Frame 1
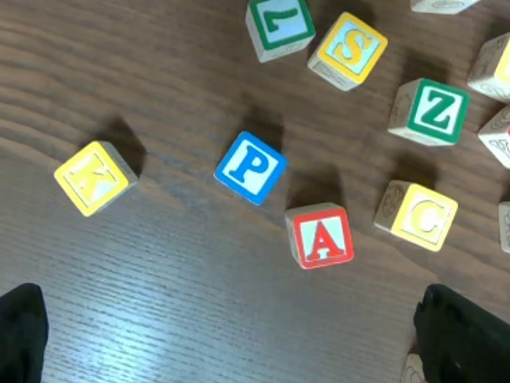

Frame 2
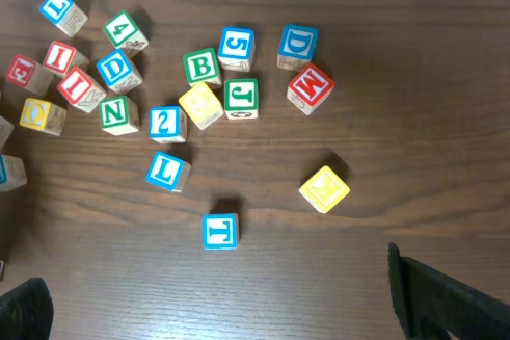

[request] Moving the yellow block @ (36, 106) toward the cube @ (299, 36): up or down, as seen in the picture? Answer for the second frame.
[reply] up
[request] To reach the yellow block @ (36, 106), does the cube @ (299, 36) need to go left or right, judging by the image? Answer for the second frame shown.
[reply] left
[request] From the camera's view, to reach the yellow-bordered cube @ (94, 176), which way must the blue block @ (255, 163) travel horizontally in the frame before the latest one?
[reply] left
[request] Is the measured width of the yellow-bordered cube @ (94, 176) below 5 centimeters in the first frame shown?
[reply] yep
